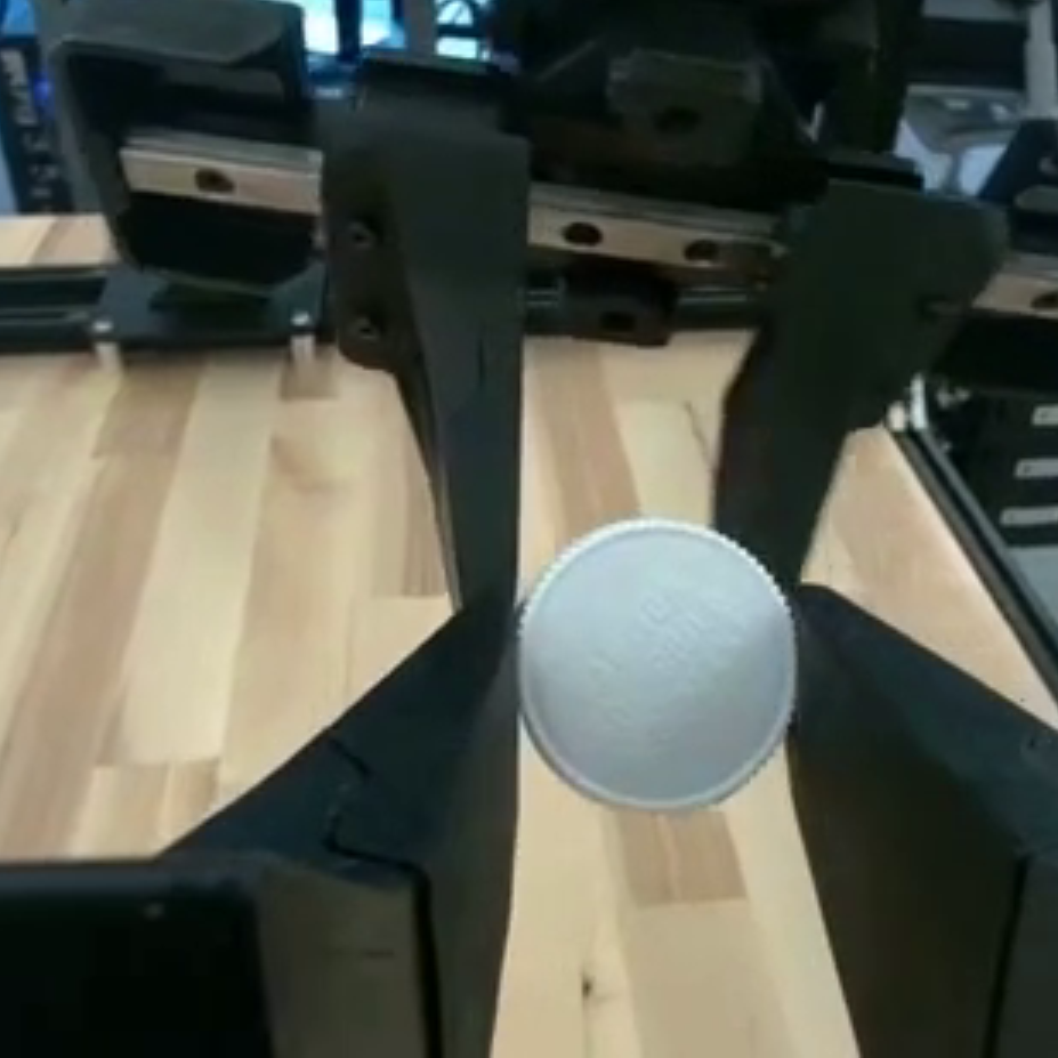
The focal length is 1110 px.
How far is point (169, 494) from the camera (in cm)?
53.0
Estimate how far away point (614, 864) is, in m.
0.372
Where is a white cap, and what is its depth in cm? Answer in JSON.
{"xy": [652, 614], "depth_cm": 10.0}
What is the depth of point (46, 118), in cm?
234.6
